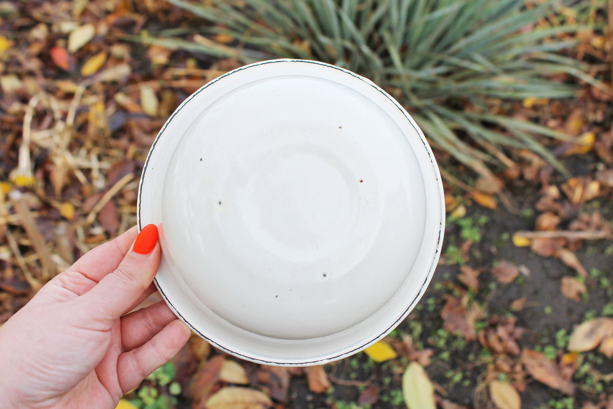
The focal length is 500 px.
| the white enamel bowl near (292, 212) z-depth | 28.5 centimetres |
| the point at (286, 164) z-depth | 28.7 centimetres |
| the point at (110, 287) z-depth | 32.2 centimetres |
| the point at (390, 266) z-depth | 29.9 centimetres |
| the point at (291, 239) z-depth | 28.5 centimetres |
